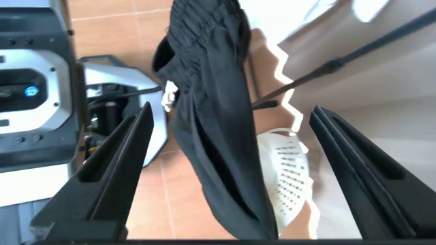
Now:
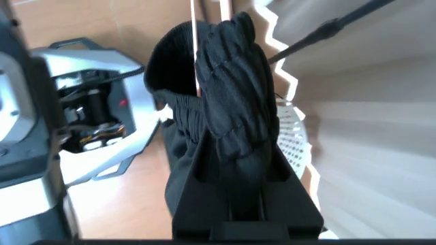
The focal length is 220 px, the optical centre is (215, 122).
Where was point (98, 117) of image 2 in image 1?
[110, 128]
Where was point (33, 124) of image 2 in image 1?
[68, 116]
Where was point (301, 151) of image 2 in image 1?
[302, 183]
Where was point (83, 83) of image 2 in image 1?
[102, 95]
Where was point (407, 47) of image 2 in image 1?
[404, 90]
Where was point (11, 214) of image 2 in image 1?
[35, 193]
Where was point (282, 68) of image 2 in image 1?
[289, 102]
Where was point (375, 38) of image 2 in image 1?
[375, 80]
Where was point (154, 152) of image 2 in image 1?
[158, 169]
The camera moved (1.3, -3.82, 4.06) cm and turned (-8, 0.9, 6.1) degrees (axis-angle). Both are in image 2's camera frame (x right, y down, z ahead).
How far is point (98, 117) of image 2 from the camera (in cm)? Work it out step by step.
In image 1: (110, 128)
Lens distortion: small
Corrected for the turn = (110, 128) rotated by (8, -0.9, -6.1) degrees = (105, 109)
Parallax in y = 109 - 117 = -8 px, too small to triangulate
Depth ~ 91.1 cm
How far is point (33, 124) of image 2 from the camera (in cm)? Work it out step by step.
In image 1: (68, 116)
Lens distortion: small
Corrected for the turn = (68, 116) rotated by (8, -0.9, -6.1) degrees = (60, 101)
Parallax in x = 60 - 33 = 27 px
Pixels from centre = 60 - 215 = -155 px
Depth = (focal length * move right - pixels from centre * move ahead) / parallax = (220 * 1.3 - (-155) * 4.06) / 27 = (286 - (-629.3)) / 27 = 915.3 / 27 = 33.9 cm
